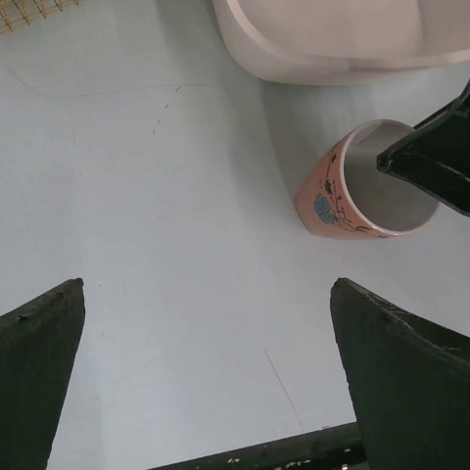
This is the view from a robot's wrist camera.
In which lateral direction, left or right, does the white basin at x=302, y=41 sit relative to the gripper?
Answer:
Right.
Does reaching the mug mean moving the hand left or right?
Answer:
Right.
